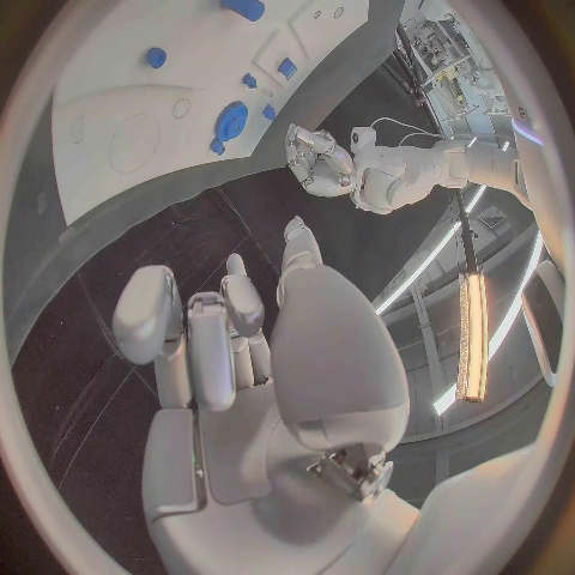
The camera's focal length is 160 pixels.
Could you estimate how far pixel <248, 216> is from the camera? 1.050 m
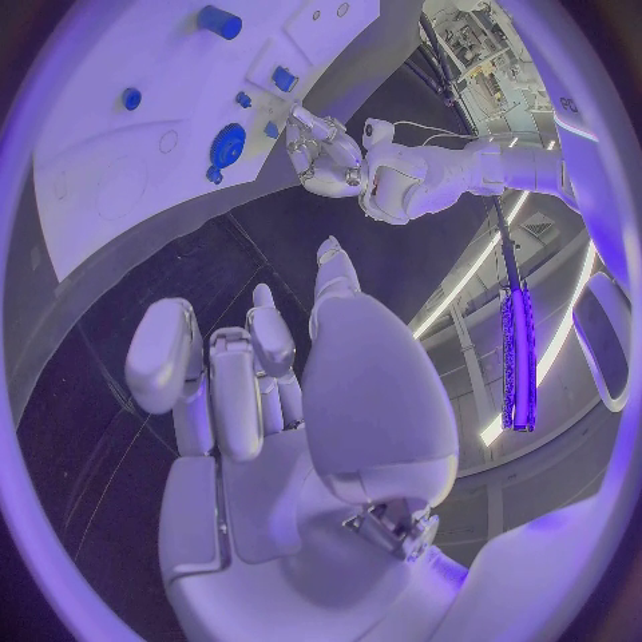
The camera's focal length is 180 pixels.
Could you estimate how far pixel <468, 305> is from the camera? 2.317 m
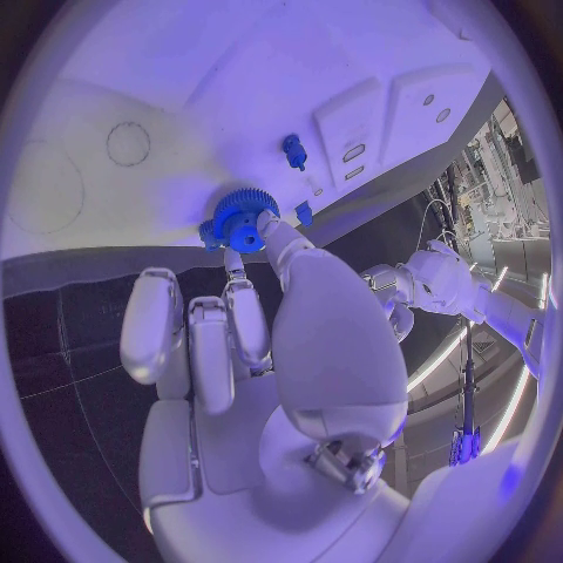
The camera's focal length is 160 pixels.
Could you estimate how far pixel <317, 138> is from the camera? 0.105 m
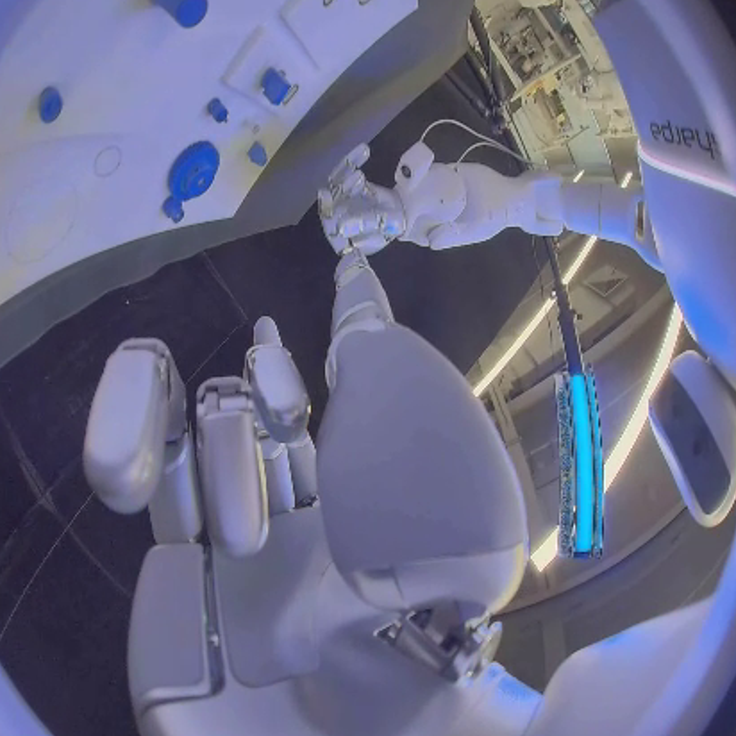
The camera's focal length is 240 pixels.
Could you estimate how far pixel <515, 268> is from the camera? 1.231 m
